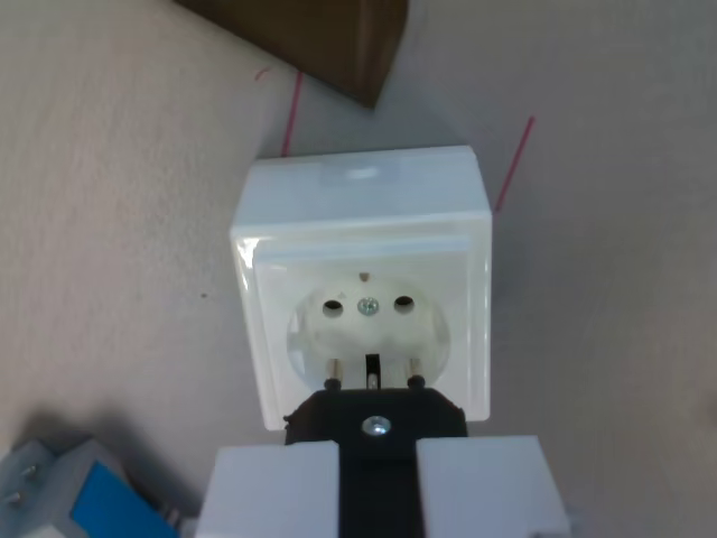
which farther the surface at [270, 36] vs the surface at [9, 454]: the surface at [9, 454]
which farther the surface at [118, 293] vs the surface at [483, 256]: the surface at [118, 293]
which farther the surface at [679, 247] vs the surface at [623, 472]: the surface at [623, 472]
